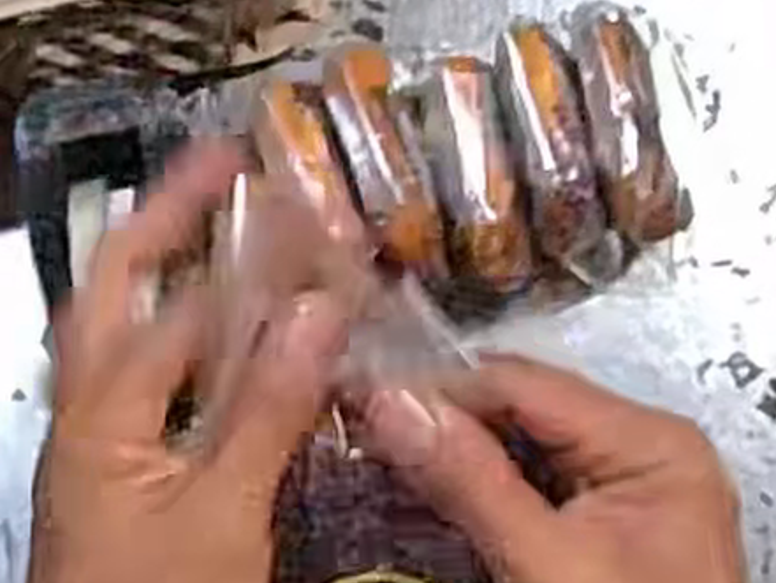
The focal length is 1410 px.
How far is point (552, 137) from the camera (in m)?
0.59
